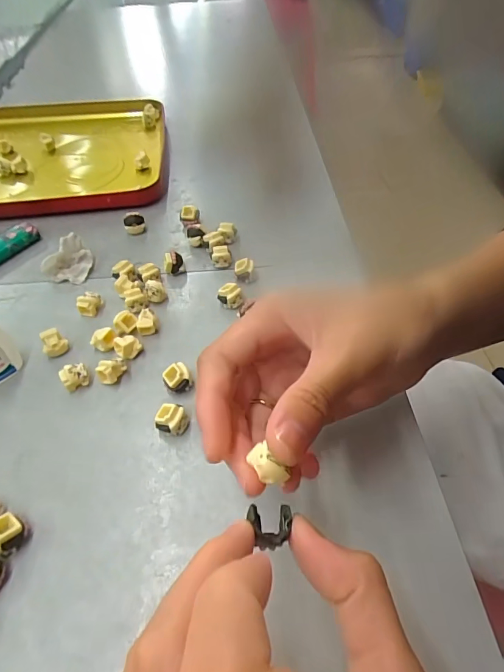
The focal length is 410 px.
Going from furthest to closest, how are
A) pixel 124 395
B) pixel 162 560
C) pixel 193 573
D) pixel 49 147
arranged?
1. pixel 49 147
2. pixel 124 395
3. pixel 162 560
4. pixel 193 573

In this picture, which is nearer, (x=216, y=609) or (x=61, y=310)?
(x=216, y=609)

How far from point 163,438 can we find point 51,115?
438 millimetres

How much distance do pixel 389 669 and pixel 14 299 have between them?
0.300 m

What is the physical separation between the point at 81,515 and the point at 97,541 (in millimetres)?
16

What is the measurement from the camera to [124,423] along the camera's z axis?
22.9 cm

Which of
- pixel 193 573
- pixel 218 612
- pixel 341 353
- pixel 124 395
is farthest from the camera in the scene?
pixel 124 395

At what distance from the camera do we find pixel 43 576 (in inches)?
7.09

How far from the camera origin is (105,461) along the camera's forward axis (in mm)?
213

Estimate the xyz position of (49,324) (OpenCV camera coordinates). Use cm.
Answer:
(-13.8, -0.8, 27.7)

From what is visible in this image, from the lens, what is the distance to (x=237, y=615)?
0.256 ft

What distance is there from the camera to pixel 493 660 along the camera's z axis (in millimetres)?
162

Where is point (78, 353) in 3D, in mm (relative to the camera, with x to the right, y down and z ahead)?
(-110, 11, 259)

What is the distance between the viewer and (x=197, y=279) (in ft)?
0.991

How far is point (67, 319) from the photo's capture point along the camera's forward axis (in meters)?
0.278

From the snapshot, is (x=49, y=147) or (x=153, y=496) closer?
(x=153, y=496)

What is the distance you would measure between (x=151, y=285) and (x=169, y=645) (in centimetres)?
22.1

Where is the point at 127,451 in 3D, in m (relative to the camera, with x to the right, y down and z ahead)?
(-0.066, 0.061, 0.217)

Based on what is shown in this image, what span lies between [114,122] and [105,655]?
1.633 ft

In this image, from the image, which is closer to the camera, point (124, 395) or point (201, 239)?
point (124, 395)

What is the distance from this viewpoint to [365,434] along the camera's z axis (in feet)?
0.728

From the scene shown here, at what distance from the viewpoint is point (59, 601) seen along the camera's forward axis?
174 mm

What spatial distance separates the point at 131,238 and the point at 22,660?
271 millimetres
